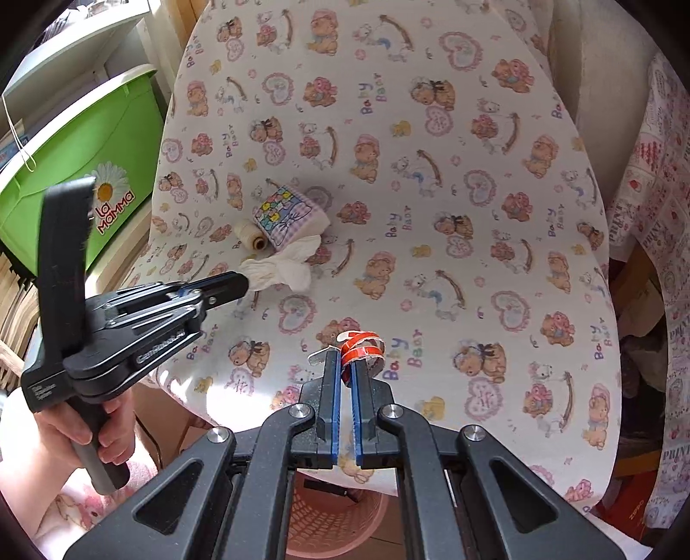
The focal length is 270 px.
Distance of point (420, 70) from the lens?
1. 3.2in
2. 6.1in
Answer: 2
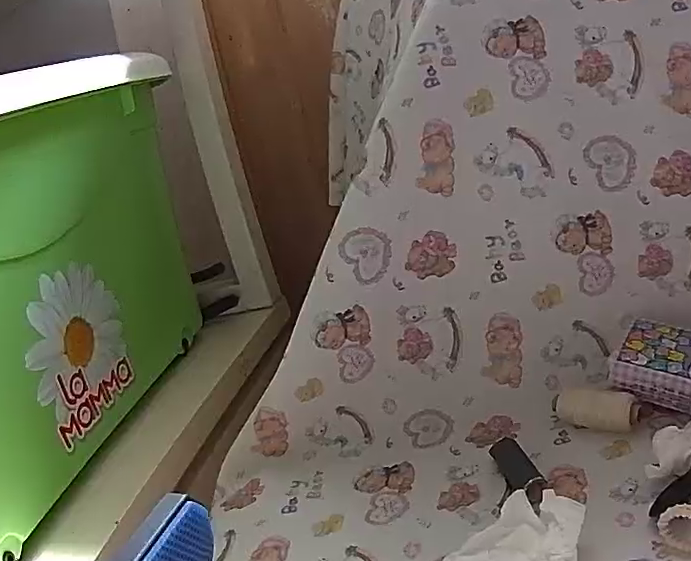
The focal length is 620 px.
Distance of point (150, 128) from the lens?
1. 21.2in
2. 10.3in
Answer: 1
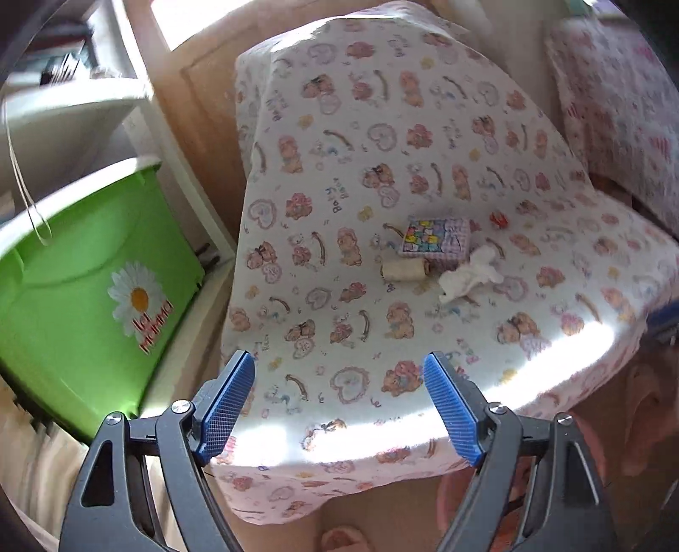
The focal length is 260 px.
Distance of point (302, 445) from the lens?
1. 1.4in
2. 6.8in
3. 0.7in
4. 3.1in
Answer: 2
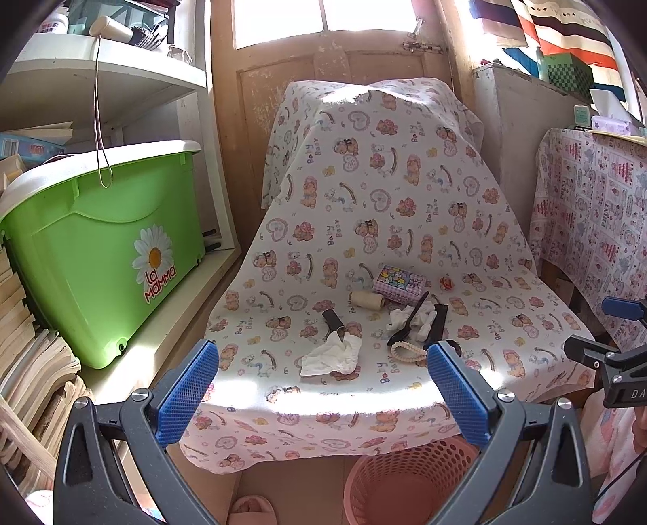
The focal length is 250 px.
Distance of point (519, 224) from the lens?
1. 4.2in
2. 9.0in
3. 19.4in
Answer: 3
